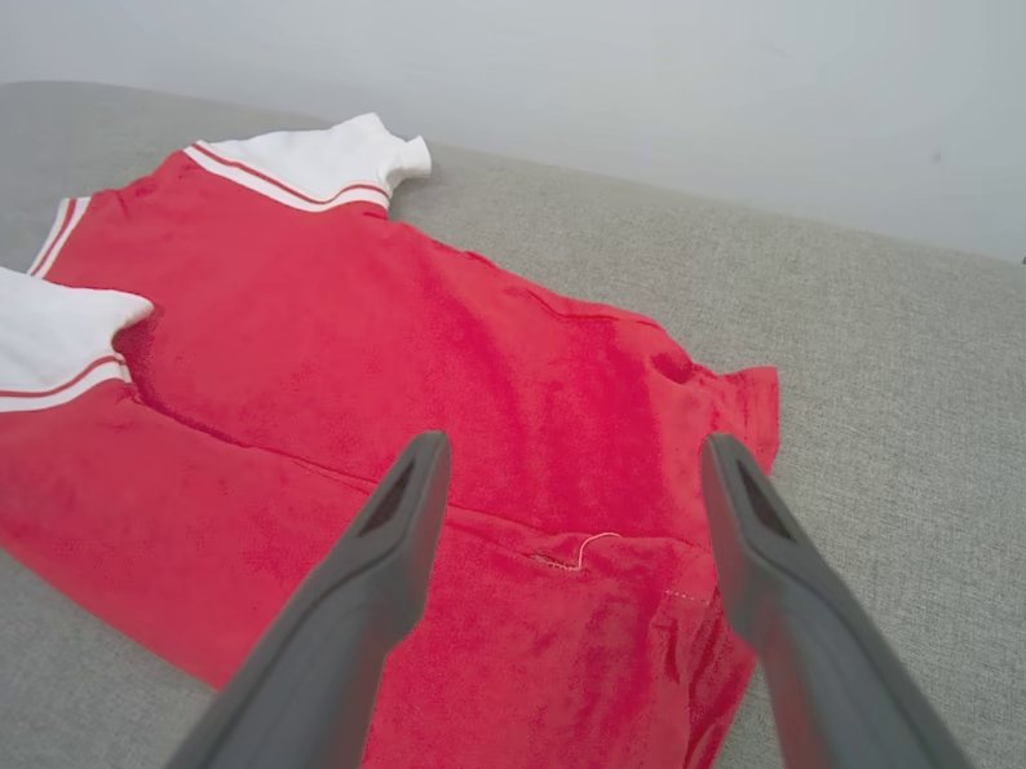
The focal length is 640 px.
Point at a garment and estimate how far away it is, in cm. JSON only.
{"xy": [323, 353], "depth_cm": 30.5}
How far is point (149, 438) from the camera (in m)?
0.269
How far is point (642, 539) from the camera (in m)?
0.232
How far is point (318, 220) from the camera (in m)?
0.360
